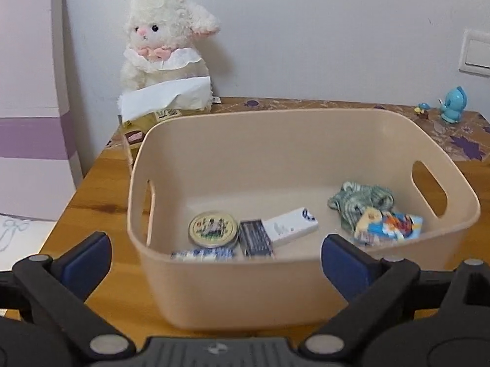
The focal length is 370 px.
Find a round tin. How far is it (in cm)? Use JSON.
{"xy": [212, 227], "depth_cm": 38.6}
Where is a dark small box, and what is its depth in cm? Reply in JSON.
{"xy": [256, 239], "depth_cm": 36.6}
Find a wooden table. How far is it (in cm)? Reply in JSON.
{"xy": [99, 183], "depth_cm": 49.5}
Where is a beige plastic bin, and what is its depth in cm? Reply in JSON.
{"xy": [316, 287], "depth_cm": 25.0}
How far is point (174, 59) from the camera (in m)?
0.555
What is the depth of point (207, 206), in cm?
44.1
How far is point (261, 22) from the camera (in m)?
0.625
